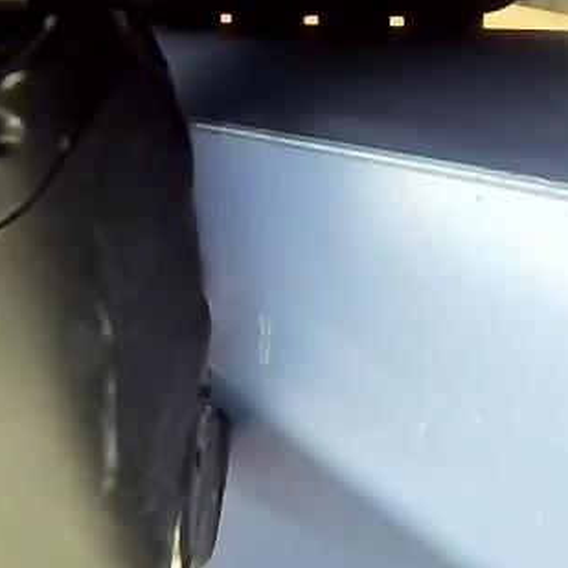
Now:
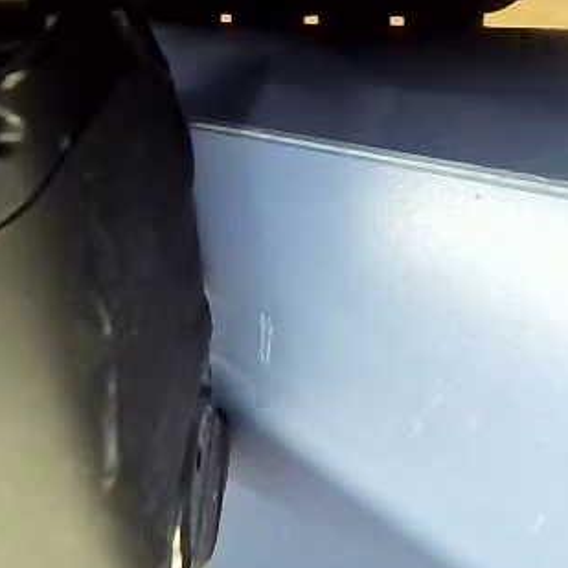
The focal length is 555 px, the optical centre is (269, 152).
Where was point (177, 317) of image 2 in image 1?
on the gripper
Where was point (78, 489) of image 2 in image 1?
moved
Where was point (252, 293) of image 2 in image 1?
moved
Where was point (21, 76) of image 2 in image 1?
on the gripper
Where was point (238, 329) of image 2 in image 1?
moved
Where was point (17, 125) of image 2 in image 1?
on the gripper
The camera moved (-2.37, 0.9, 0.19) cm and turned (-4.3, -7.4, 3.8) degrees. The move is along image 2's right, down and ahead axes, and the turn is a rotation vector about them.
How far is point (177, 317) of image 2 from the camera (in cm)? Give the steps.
Same point in image 1: it moves with the camera, so can't triangulate
Depth ≈ 7.3 cm
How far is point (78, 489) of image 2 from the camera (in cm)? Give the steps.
Same point in image 1: it moved, so can't triangulate
Depth ≈ 6.0 cm
